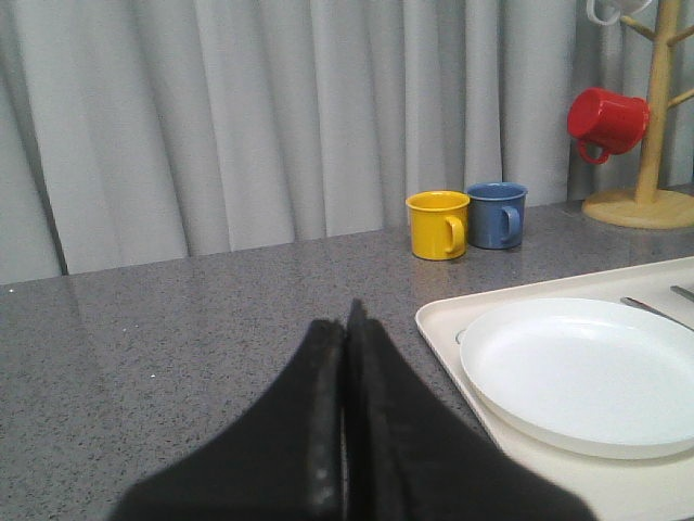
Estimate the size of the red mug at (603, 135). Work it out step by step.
Real size ≈ 9.7 cm
Opposite edges: (596, 164), (614, 92)
Apparent size = √((614 − 596)² + (164 − 92)²) = 74 px
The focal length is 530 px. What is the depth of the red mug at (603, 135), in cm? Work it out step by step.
Distance from the camera = focal length × real size / apparent size = 530 × 9.7 / 74 = 69.5 cm
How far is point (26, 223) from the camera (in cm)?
67.7
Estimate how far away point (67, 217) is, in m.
0.68
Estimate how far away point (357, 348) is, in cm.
10.0
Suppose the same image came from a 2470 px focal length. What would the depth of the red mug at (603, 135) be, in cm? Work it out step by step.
Distance from the camera = focal length × real size / apparent size = 2470 × 9.7 / 74 = 323.8 cm
